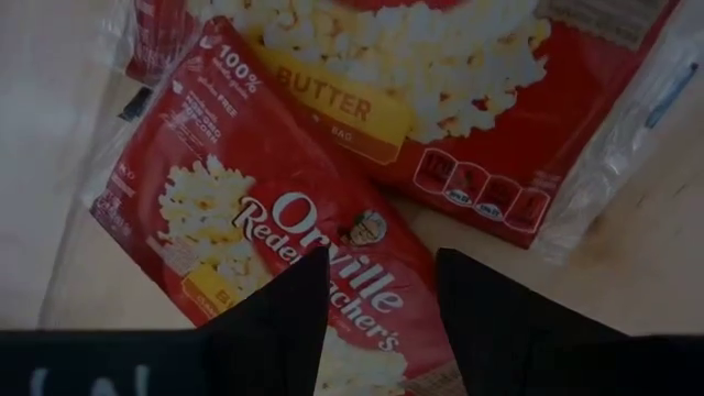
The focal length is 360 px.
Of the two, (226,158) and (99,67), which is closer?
(226,158)

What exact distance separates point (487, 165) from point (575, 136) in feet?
0.085

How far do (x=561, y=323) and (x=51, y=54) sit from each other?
205 mm

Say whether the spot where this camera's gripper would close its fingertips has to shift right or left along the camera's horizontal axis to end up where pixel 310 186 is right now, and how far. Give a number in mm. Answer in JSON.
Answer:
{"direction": "left", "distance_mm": 24}

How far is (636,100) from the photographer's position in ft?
0.346

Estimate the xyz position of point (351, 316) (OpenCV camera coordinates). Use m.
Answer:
(-0.001, 0.039, 0.122)

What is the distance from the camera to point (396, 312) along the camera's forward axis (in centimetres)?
11.8

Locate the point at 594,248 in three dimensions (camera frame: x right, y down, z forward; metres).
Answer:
(0.081, 0.016, 0.120)

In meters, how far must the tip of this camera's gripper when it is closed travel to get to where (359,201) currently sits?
0.021

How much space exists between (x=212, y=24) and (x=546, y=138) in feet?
0.358

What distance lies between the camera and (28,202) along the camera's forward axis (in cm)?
17.4

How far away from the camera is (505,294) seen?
0.236 feet

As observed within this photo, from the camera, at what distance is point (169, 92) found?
0.388 feet

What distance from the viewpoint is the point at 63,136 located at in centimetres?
16.0

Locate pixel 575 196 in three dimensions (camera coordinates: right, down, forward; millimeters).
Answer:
(73, -2, 117)

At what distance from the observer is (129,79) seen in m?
0.144

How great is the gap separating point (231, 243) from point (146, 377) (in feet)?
0.319

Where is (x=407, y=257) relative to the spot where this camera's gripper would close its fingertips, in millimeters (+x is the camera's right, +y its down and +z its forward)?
(7, -1, 4)

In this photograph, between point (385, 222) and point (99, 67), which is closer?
point (385, 222)

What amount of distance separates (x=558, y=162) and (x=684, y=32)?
0.046 metres

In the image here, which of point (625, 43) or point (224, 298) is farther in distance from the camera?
point (224, 298)

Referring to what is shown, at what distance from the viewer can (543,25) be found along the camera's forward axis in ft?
0.317

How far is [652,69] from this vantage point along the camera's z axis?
0.102 m

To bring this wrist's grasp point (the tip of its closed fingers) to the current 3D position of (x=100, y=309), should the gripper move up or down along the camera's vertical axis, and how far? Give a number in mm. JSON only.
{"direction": "down", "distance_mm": 35}
